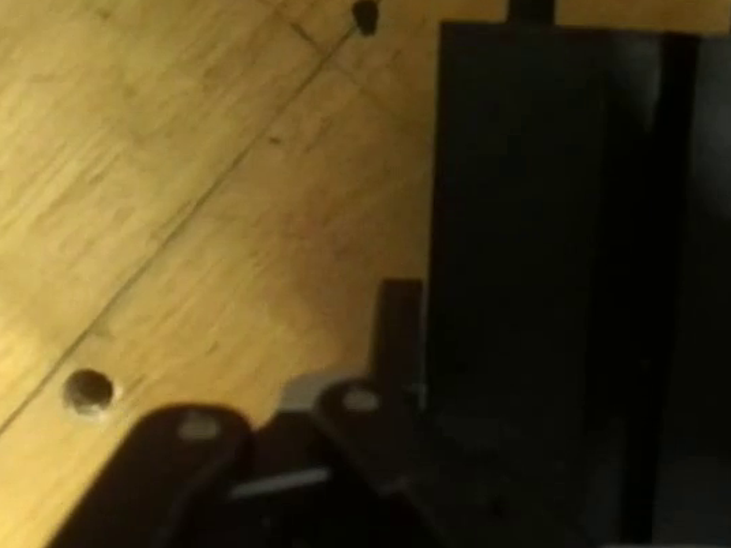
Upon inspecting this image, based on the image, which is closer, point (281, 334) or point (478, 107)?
point (478, 107)

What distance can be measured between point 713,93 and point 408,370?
6.0 centimetres

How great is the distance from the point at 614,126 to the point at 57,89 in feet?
0.34

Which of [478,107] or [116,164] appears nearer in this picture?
[478,107]

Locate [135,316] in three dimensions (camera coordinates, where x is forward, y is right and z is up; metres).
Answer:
(0.196, -0.044, -0.008)

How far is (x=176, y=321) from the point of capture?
0.20m

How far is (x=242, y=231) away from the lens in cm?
19.1

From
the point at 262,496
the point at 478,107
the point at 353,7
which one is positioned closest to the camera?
the point at 262,496

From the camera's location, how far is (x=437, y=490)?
98 mm

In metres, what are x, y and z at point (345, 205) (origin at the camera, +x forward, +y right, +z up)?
(0.188, -0.004, 0.013)

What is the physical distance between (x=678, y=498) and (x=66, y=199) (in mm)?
121

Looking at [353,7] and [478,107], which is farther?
[353,7]

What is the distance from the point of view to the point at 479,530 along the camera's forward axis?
0.09 metres

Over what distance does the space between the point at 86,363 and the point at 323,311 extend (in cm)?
4.7

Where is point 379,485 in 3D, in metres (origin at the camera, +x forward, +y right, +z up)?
(0.104, 0.002, -0.021)

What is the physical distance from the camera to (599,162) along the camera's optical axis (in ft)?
0.48

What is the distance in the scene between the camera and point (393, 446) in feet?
0.37

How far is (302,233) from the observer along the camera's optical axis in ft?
0.62

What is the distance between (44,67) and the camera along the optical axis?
18.6cm

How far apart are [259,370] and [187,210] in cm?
3.4

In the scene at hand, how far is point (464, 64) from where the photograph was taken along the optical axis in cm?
14.4

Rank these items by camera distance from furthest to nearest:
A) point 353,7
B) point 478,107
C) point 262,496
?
point 353,7 > point 478,107 > point 262,496

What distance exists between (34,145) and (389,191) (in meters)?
0.07
